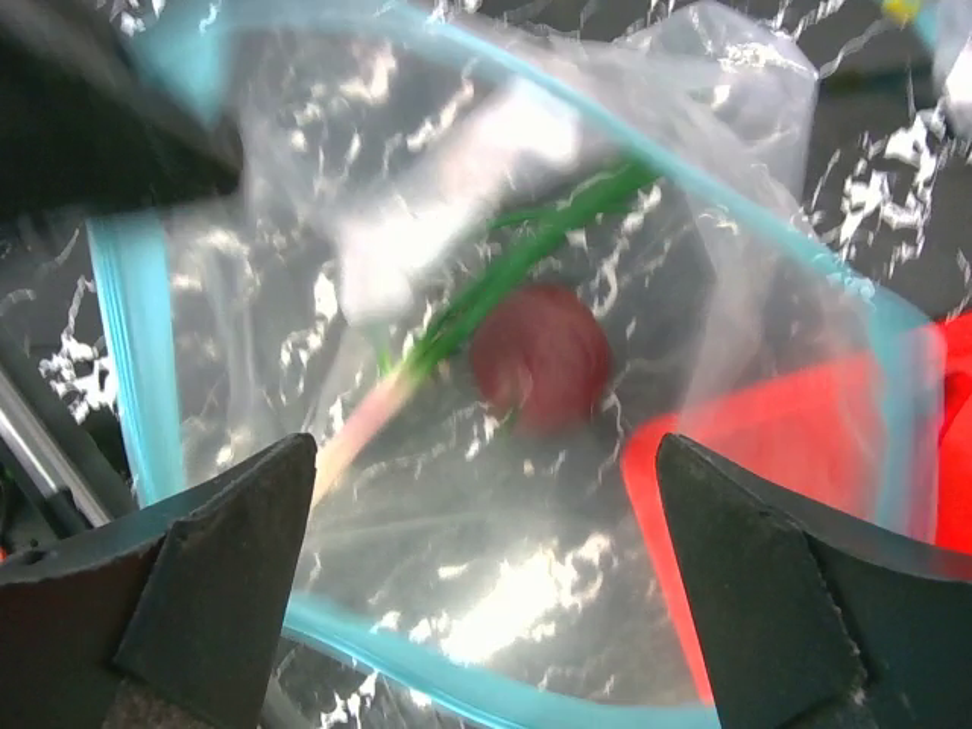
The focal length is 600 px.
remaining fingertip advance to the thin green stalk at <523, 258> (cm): 18.6
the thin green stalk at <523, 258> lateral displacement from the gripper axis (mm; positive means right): 20
